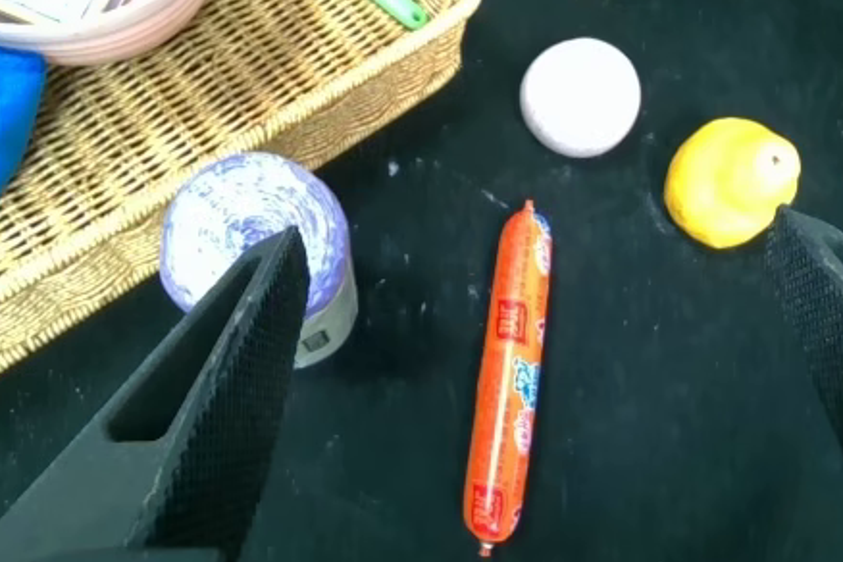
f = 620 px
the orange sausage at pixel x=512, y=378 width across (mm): 30
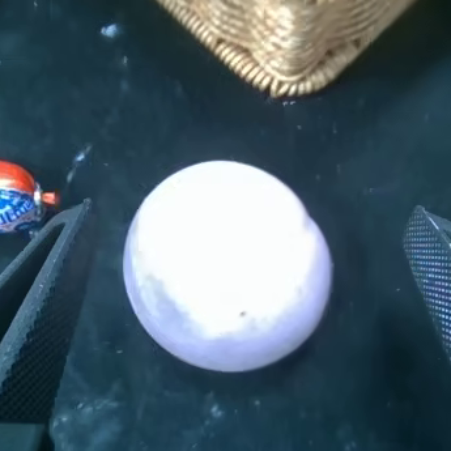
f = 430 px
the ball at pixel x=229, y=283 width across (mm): 66
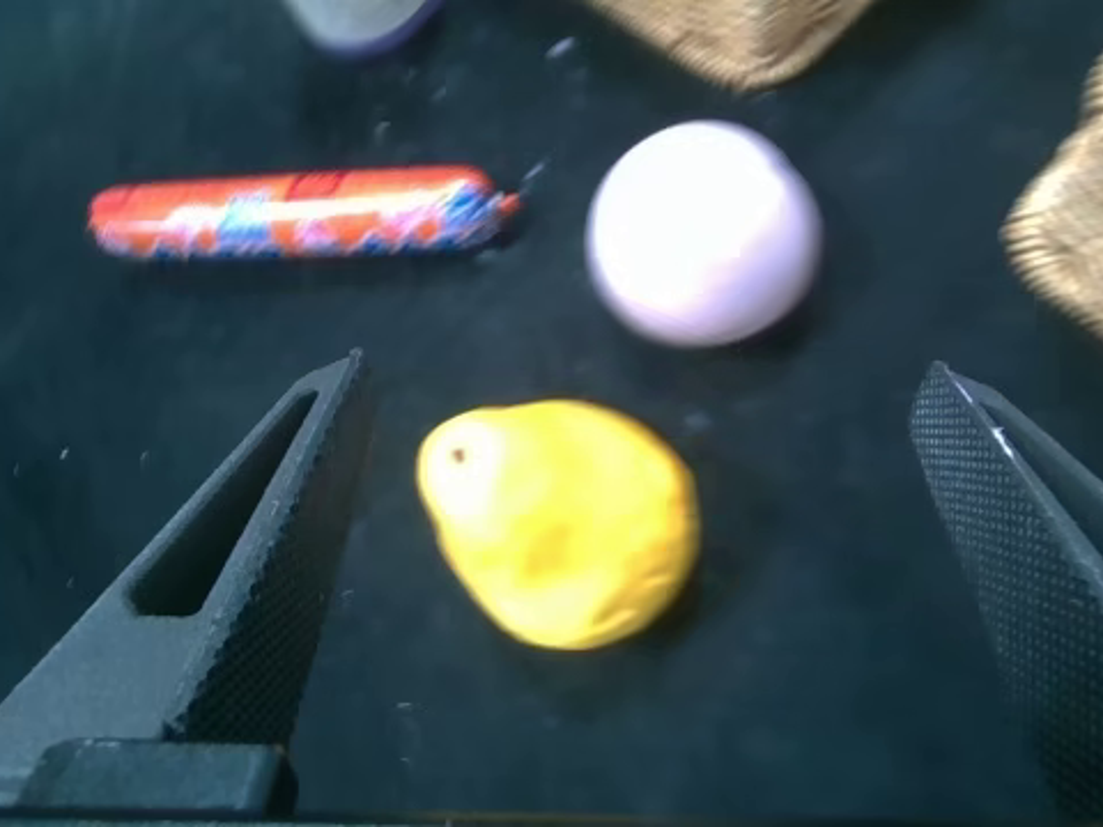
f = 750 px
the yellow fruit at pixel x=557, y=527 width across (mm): 69
